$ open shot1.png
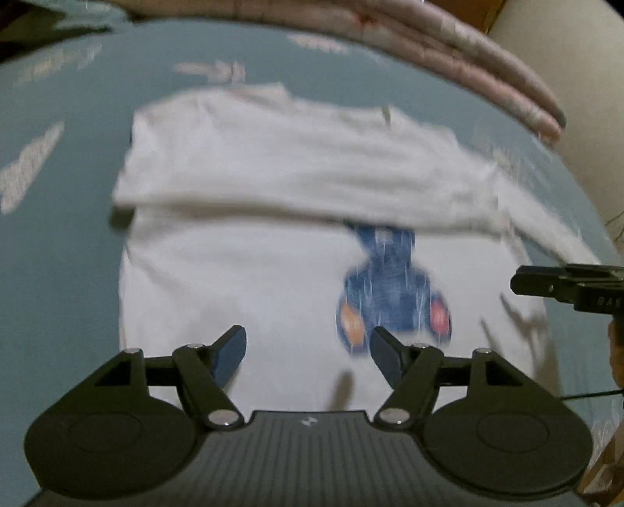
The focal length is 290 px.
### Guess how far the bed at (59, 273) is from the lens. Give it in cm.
15.3

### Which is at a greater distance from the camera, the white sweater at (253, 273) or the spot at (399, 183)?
spot at (399, 183)

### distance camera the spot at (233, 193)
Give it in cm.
22.2

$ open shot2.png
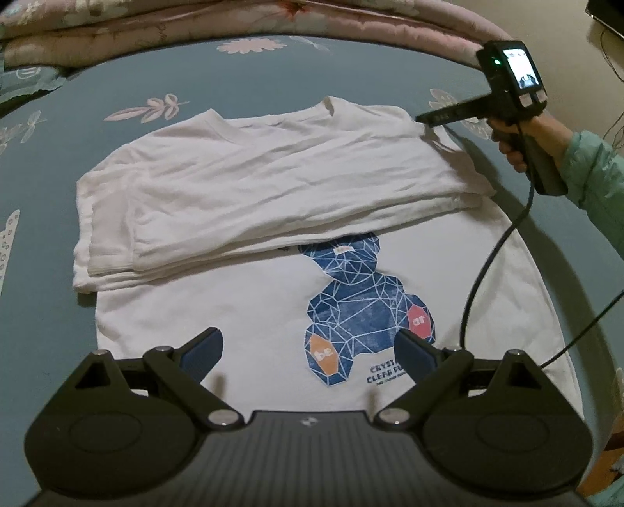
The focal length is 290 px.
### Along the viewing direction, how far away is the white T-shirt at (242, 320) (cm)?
19.3

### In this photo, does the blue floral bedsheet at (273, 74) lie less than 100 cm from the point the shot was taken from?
yep

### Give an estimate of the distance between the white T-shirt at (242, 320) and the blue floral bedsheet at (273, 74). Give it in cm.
40.6

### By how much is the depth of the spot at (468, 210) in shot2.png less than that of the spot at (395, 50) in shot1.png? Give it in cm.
31.9

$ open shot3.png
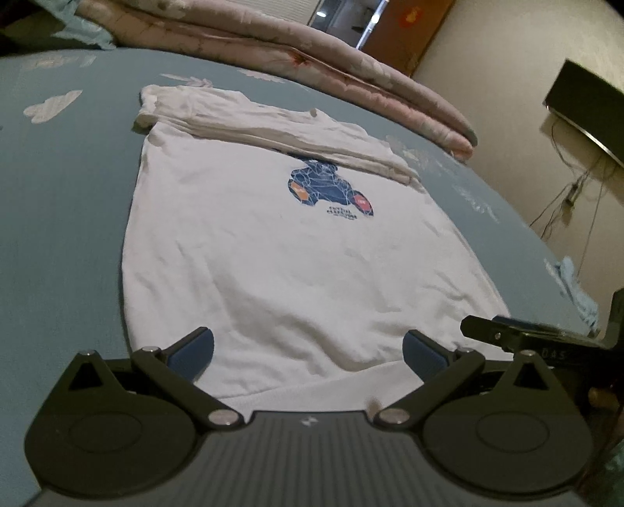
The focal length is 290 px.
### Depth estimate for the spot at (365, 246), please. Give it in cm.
26.7

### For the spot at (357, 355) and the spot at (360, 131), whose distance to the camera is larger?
spot at (360, 131)

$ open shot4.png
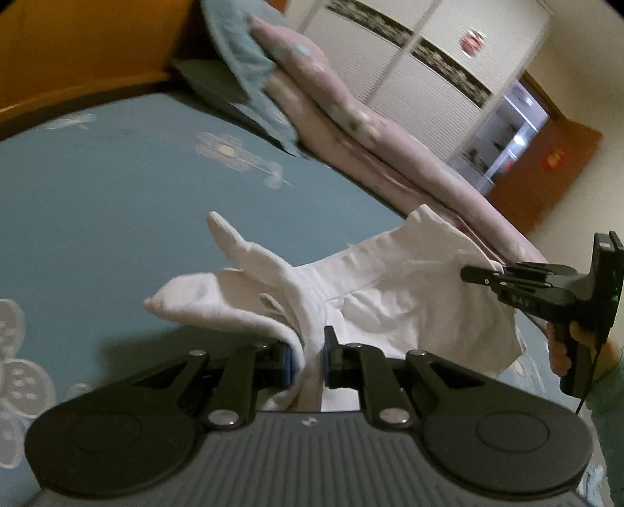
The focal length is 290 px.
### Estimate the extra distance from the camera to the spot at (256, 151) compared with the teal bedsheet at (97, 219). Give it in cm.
35.0

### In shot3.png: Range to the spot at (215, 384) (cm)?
12.6

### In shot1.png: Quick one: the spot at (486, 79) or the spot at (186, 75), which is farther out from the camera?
spot at (486, 79)

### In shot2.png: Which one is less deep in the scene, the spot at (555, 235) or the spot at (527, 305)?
spot at (527, 305)

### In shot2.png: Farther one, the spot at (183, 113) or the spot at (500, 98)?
spot at (183, 113)

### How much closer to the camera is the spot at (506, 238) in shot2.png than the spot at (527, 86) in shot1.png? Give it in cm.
38.4

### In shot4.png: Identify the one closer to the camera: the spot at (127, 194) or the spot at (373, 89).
spot at (127, 194)

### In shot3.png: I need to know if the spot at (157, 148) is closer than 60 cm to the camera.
yep

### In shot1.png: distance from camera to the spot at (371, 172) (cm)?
28.5

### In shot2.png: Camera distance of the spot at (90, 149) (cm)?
27.0

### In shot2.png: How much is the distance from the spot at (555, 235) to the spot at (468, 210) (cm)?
17.7

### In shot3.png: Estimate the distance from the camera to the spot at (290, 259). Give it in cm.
21.1

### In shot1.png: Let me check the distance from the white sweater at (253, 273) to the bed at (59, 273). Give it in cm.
15.1

